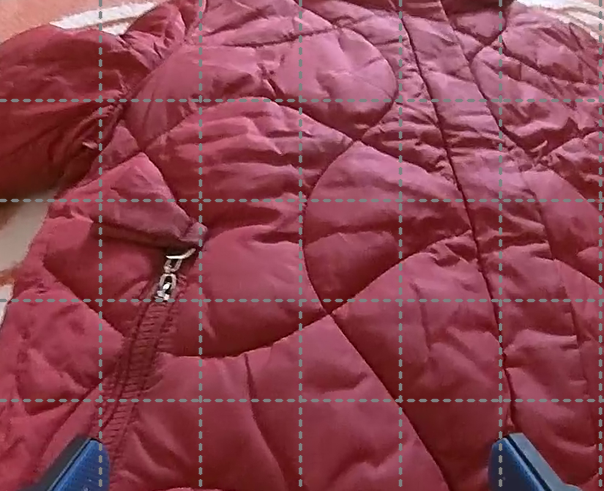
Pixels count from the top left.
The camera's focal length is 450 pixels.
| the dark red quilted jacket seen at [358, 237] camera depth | 21 cm |
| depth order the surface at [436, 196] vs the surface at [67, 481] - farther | The surface at [436, 196] |
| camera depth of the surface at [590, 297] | 20 cm |
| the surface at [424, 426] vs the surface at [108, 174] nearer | The surface at [424, 426] |
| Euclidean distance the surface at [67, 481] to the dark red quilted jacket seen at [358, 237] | 16 cm |
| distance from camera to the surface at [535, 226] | 22 cm |
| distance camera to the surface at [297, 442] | 16 cm |
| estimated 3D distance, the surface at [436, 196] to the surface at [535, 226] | 6 cm |
